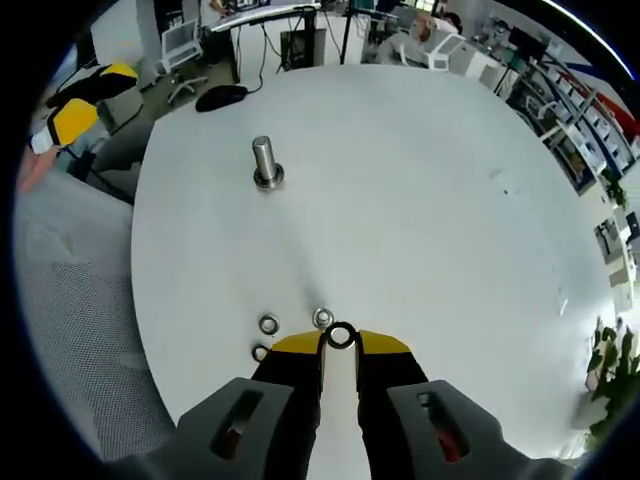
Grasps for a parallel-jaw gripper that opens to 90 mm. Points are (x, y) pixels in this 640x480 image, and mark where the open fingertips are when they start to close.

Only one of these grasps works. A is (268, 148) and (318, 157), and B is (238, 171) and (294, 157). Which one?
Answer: B

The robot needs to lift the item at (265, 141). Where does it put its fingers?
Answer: [[242, 157], [290, 167]]

